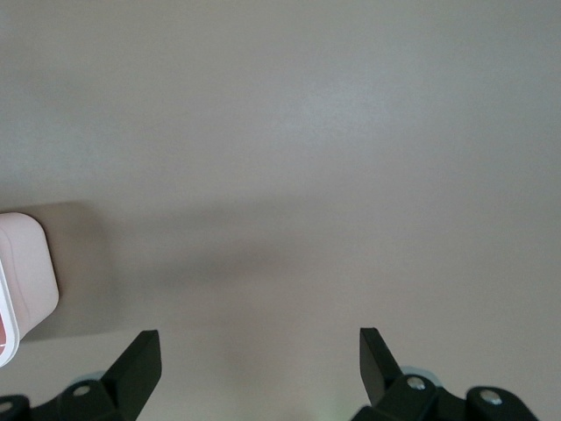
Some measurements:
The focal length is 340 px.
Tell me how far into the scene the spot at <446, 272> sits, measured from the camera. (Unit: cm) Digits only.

59.5

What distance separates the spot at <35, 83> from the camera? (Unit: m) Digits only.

0.550

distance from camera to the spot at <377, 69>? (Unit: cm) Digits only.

53.7

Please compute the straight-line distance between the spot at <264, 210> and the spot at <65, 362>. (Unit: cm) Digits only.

48.3

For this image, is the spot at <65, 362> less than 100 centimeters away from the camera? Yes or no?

yes

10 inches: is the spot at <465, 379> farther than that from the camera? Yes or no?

yes

